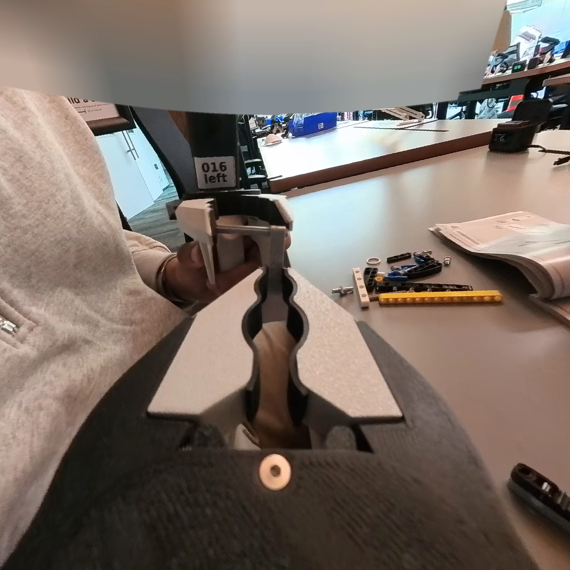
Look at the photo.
> How far into the scene is point (471, 409), counting from the camera in mm?
169 millimeters
> How far into the scene is point (369, 369), counting from the camera in mm?
76 millimeters
> How far into the scene is point (497, 339), counting from the camera in mm?
210 millimeters
> How far into the scene is point (13, 458), counting from the camera in mm?
111 millimeters
> How far into the scene is point (8, 502), counting from the camera in mm?
104 millimeters
> How far into the scene is point (388, 202), counting from the camera in mm?
515 millimeters
> How far is point (252, 328) to point (388, 202) in mm?
495 millimeters
